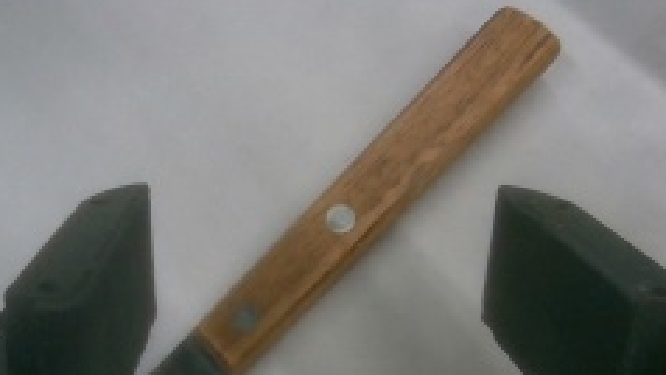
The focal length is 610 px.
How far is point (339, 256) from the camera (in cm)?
12.1
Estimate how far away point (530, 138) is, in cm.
13.6
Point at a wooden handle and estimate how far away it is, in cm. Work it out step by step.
Location: (507, 54)
Edges: (213, 352), (537, 23)
Apparent size = √((537 - 213)² + (352 - 23)²) = 462 px
Actual size ≈ 9.6 cm
Distance from the camera = focal length × actual size / apparent size = 610 × 9.6 / 462 = 12.7 cm
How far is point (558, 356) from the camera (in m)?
0.077
